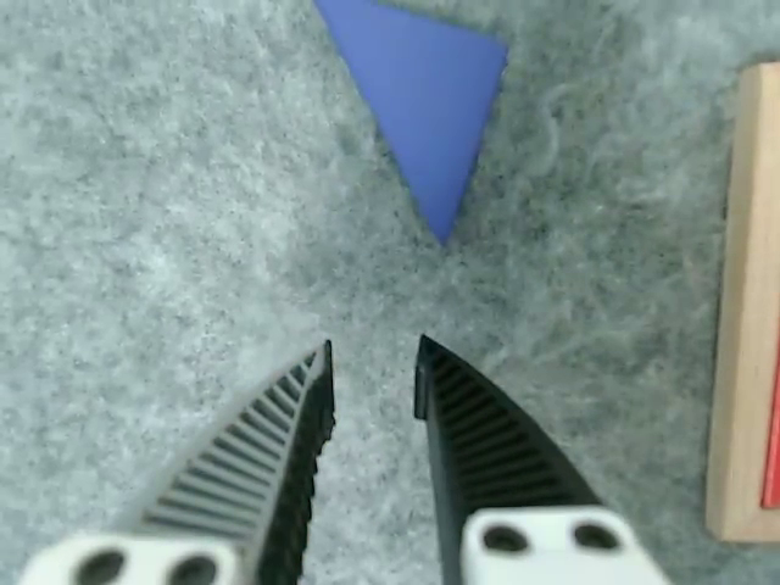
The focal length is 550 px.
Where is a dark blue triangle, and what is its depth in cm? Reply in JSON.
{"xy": [422, 92], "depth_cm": 12.1}
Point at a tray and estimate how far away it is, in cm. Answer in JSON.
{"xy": [748, 306], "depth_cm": 12.9}
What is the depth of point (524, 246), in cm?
13.5
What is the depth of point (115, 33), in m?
0.127
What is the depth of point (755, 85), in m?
0.123
